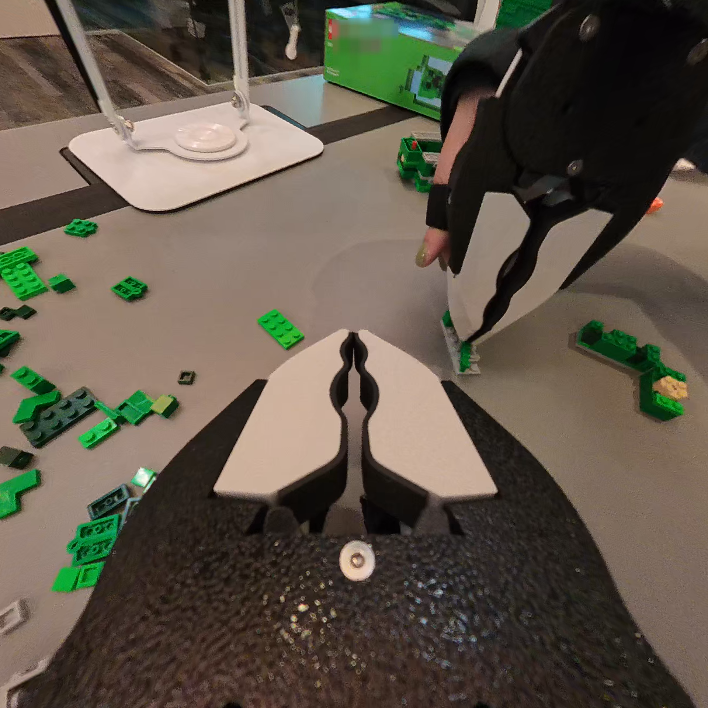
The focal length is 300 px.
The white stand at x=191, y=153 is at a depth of 31 centimeters.
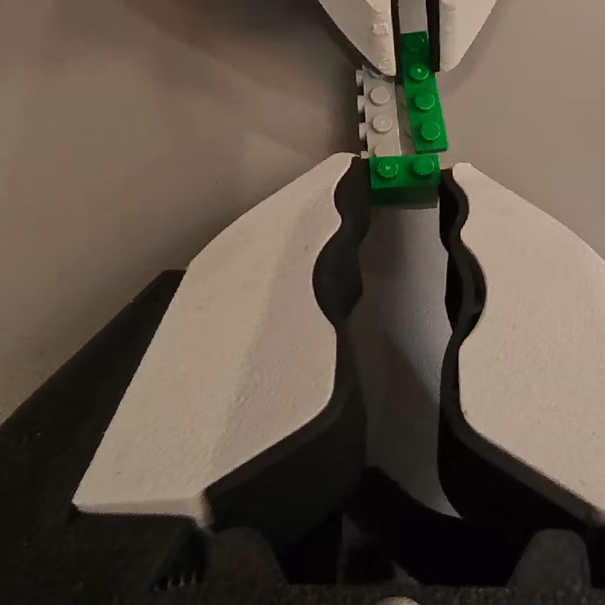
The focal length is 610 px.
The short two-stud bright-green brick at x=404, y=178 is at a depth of 13 centimeters.
